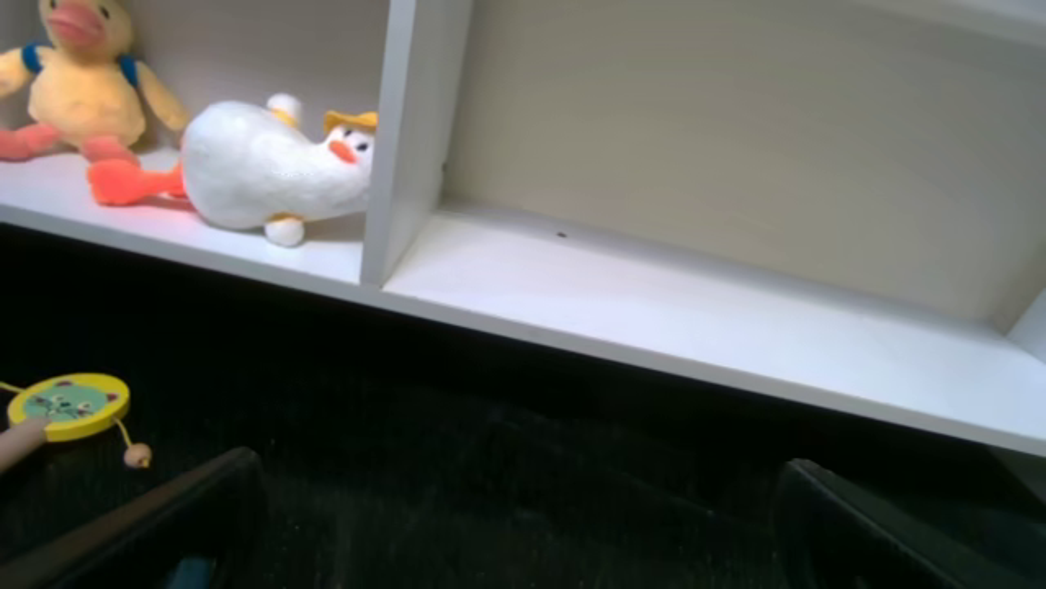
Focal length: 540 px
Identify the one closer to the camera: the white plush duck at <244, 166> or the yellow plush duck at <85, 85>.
The white plush duck, by the look of it.
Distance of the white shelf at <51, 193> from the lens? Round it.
31 centimetres.
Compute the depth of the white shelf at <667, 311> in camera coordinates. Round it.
Estimated at 37 centimetres.
